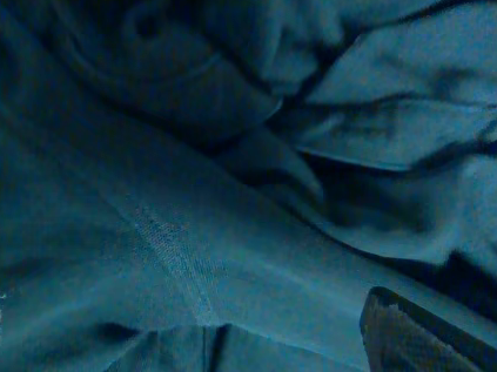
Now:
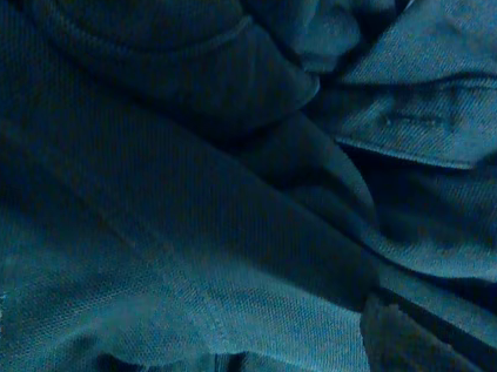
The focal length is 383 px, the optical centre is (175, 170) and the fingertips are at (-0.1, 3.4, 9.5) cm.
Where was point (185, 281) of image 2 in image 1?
[177, 257]
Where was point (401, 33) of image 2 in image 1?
[348, 63]
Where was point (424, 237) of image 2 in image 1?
[366, 223]
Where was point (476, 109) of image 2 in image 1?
[410, 123]
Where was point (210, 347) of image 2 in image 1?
[198, 319]
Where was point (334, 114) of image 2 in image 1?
[296, 128]
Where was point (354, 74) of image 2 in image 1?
[312, 96]
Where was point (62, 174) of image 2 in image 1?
[80, 170]
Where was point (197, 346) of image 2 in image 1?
[187, 317]
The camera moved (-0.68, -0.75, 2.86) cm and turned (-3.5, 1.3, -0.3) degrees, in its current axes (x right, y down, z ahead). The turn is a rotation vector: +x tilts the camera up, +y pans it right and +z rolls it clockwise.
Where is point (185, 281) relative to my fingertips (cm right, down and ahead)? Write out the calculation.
In image 1: (177, 257)
Lens distortion: small
Without the rotation = (177, 257) rotated by (3.5, -1.3, 0.3) degrees = (168, 233)
Parallax in y = 233 - 281 = -48 px
Pixels from centre = 233 - 170 = 63 px
Depth = (focal length * move down - pixels from centre * move ahead) / parallax = (383 * (-0.75) - 63 * 2.86) / (-48) = (-287.25 - 180.18) / (-48) = -467.43 / (-48) = 9.7 cm
Right of the camera = (x - centre x) * depth / focal length = (185 - 175) * 9.7 / 383 = 0.3 cm
Down from the camera = (y - centre y) * depth / focal length = (281 - 170) * 9.7 / 383 = 2.8 cm
Offset = (right, down, depth) - fingertips = (0.3, 2.8, 9.7) - (-0.1, 3.4, 9.5) = (0.4, -0.6, 0.2) cm
Would the fingertips close on that exact spot? yes
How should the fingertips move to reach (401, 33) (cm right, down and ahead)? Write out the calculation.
In image 1: (348, 63)
Lens distortion: small
Without the rotation = (348, 63) rotated by (3.5, -1.3, 0.3) degrees = (341, 39)
Parallax in x = 341 - 401 = -60 px
Pixels from centre = 341 - 175 = 166 px
Depth = (focal length * move right - pixels from centre * move ahead) / parallax = (383 * (-0.68) - 166 * 2.86) / (-60) = (-260.44 - 474.76) / (-60) = -735.2 / (-60) = 12.3 cm
Right of the camera = (x - centre x) * depth / focal length = (401 - 175) * 12.3 / 383 = 7.3 cm
Down from the camera = (y - centre y) * depth / focal length = (33 - 170) * 12.3 / 383 = -4.4 cm
Offset = (right, down, depth) - fingertips = (7.3, -4.4, 12.3) - (-0.1, 3.4, 9.5) = (7.4, -7.8, 2.8) cm
Would the fingertips close on that exact spot? no
